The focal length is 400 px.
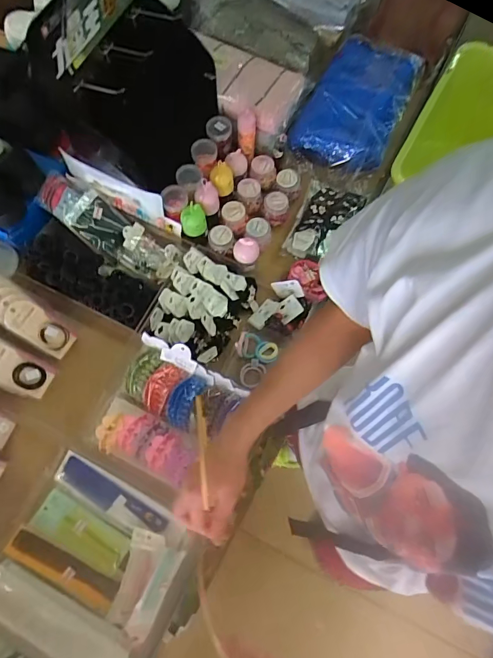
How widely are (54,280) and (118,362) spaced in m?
0.214

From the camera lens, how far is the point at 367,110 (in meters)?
0.983

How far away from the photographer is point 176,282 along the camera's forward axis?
815mm

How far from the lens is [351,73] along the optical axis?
105.6 cm

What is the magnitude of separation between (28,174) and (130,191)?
0.661 feet

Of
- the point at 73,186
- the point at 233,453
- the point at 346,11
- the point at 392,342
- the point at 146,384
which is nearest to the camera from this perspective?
the point at 392,342

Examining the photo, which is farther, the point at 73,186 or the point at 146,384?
the point at 73,186

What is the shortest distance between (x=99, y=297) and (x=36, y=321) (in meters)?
0.122

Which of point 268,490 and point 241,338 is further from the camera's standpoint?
point 268,490

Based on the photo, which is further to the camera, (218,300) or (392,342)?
(218,300)

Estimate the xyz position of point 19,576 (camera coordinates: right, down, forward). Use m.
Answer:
(-0.378, 0.412, 0.655)

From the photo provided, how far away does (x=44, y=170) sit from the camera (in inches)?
32.37

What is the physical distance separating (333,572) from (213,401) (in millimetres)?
384

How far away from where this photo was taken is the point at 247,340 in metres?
0.816

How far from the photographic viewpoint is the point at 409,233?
0.301 meters

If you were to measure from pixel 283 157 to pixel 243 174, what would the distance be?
4.04 inches

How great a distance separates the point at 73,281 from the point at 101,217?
174 mm

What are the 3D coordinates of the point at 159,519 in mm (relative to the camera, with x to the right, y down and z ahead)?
(-153, 334, 694)

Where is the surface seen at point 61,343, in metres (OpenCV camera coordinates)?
(-0.371, 0.030, 0.798)

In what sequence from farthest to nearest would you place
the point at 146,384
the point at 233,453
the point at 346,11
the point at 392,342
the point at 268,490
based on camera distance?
1. the point at 268,490
2. the point at 346,11
3. the point at 146,384
4. the point at 233,453
5. the point at 392,342

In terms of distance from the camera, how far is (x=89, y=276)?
2.578ft

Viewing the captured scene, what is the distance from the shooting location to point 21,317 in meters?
0.742

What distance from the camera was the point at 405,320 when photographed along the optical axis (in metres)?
0.305
